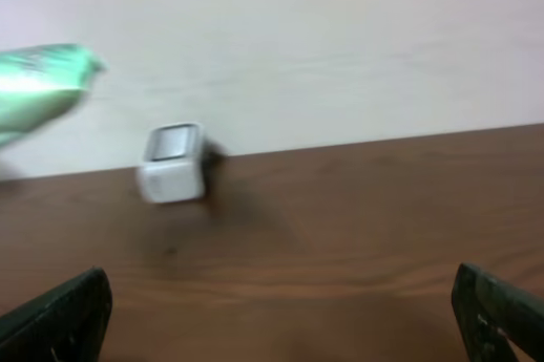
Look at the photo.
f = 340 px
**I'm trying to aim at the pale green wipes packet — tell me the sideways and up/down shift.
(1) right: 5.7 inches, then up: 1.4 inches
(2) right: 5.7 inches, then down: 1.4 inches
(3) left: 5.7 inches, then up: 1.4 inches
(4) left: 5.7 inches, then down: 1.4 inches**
3

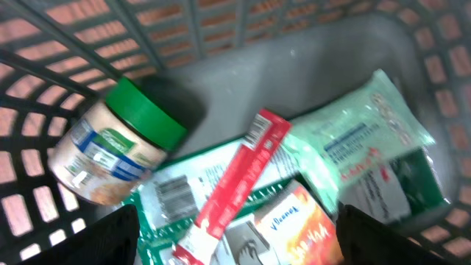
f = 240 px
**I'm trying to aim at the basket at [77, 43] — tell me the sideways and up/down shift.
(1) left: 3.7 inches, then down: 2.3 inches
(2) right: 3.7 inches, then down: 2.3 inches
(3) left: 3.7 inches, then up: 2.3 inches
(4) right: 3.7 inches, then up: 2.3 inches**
3

